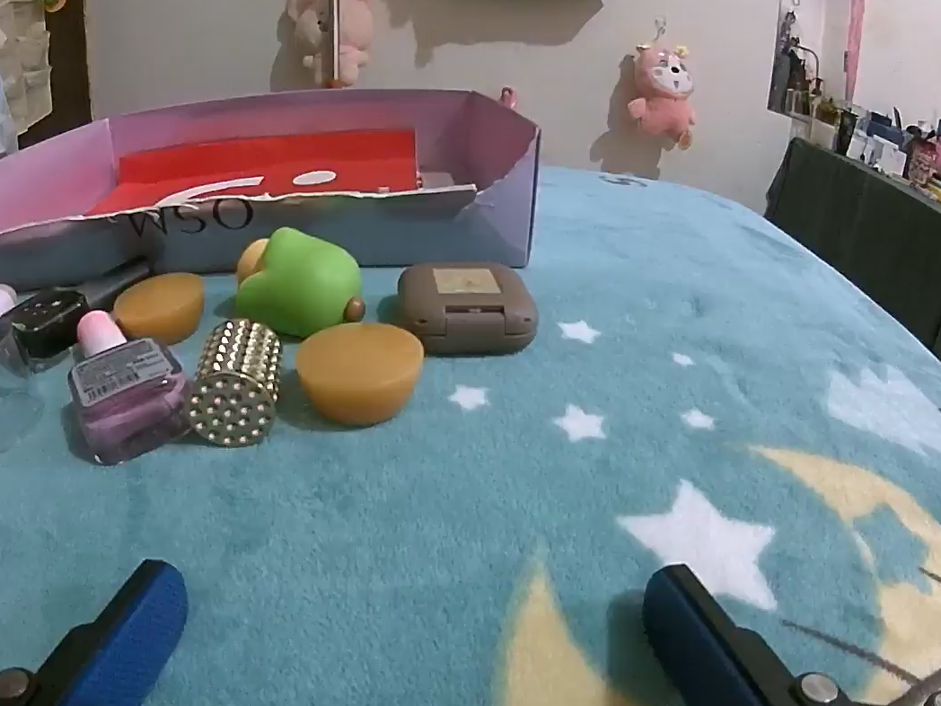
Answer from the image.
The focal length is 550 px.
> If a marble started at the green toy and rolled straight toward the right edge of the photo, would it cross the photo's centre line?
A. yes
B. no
A.
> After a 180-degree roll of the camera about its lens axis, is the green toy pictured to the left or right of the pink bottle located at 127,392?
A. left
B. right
A.
